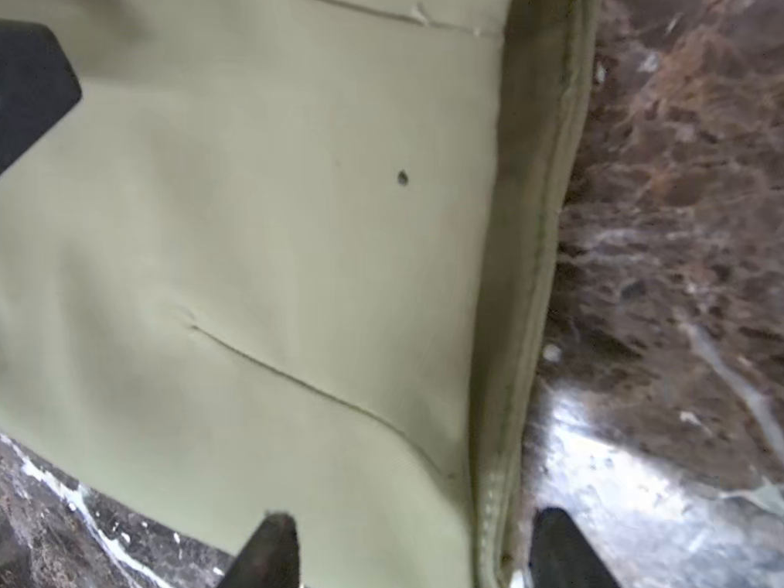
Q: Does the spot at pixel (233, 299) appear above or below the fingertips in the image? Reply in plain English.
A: The spot at pixel (233, 299) appears above the fingertips in the image.
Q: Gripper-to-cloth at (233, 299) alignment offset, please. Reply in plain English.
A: Translate 4.5 cm to the left and 1.6 cm up.
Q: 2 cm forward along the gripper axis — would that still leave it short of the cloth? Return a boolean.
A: True
